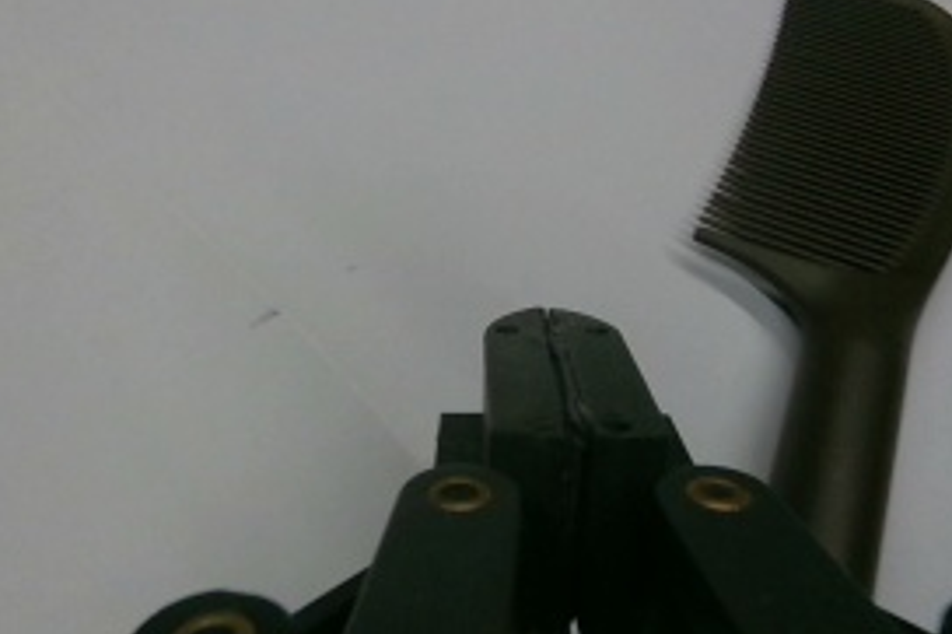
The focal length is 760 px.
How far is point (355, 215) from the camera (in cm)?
15.8
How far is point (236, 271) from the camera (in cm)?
15.0
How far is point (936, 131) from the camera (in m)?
0.180
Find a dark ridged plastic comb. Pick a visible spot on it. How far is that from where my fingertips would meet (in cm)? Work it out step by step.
Where the fingertips would meet: at (541, 372), depth ≈ 11.2 cm
Dark ridged plastic comb: at (834, 211), depth ≈ 16.3 cm
Ahead = object depth - fingertip depth = 16.3 - 11.2 = 5.1 cm
Right of the fingertips ≈ 6.7 cm
Down from the fingertips ≈ -3.1 cm
Total distance = √(ahead² + right² + down²) = √(5.1² + 6.7² + (-3.1)²) = 9.0 cm
